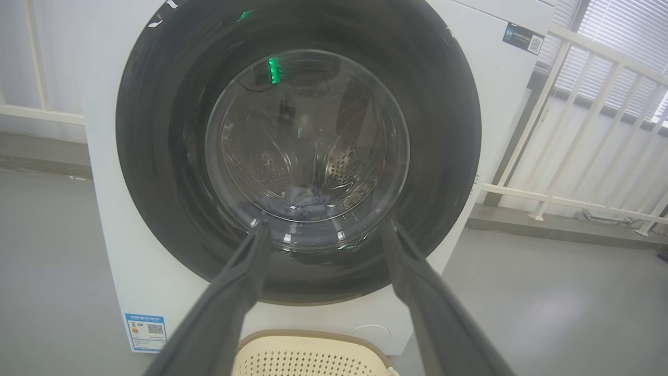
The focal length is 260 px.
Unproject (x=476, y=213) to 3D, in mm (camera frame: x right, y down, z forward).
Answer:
(840, 67, 1516)

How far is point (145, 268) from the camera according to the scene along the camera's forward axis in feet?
1.323

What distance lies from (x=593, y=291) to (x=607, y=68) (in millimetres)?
1221

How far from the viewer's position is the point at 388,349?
1.928 ft

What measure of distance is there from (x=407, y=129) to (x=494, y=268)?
1.062m

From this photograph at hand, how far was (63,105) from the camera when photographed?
963 mm

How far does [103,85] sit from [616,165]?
2498 mm

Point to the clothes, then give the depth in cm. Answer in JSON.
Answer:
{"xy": [308, 201], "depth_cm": 41.0}

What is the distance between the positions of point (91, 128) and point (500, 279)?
1.317 metres

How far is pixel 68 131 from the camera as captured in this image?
42.31 inches

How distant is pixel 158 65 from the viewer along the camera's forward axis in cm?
26.7

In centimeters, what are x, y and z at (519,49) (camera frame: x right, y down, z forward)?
(25.3, -21.3, 34.0)

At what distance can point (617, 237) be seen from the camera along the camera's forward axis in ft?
5.267

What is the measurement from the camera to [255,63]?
304mm

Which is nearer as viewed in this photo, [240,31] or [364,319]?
[240,31]

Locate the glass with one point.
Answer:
(308, 131)

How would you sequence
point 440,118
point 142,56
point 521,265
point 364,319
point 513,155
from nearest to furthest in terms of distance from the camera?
1. point 142,56
2. point 440,118
3. point 364,319
4. point 521,265
5. point 513,155

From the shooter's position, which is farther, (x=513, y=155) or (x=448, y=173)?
(x=513, y=155)

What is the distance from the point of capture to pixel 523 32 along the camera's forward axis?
13.06 inches
